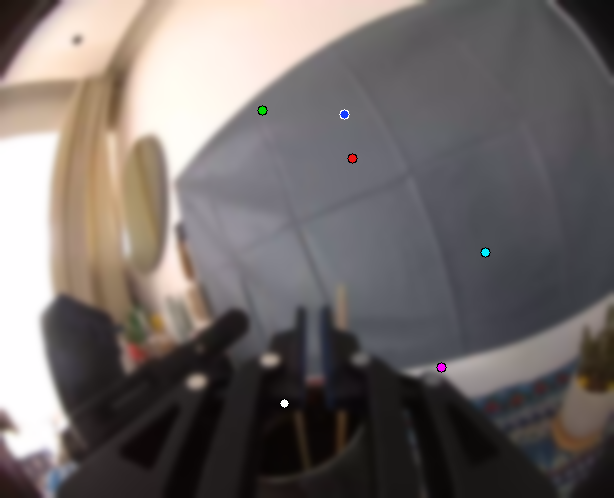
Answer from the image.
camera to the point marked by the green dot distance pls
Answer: Roughly 16.4 inches from the viewpoint.
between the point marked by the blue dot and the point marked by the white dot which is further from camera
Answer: The point marked by the blue dot.
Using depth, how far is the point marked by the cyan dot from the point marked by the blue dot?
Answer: The distance is about 12.0 inches.
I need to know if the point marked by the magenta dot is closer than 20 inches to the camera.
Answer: Yes.
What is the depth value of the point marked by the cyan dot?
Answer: It's roughly 10.2 inches from the lens.
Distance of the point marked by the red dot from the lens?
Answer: Looks like 13.5 inches.
